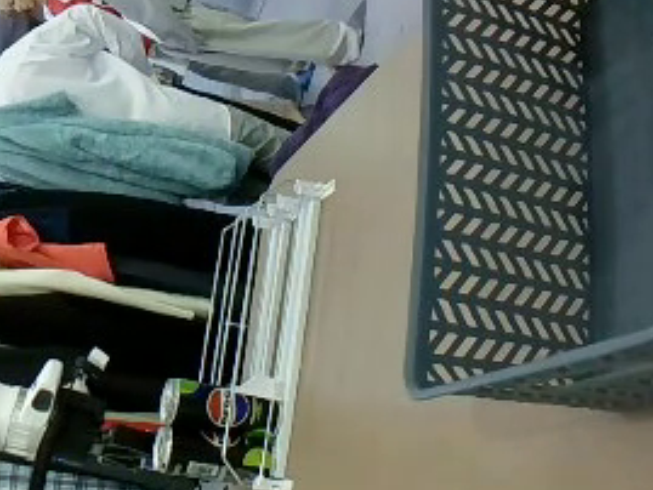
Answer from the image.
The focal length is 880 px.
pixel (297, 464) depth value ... 103.4 centimetres
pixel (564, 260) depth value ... 53.5 centimetres
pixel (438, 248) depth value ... 50.2 centimetres
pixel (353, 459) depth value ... 87.2 centimetres
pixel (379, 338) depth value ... 89.2 centimetres
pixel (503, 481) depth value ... 60.4 centimetres
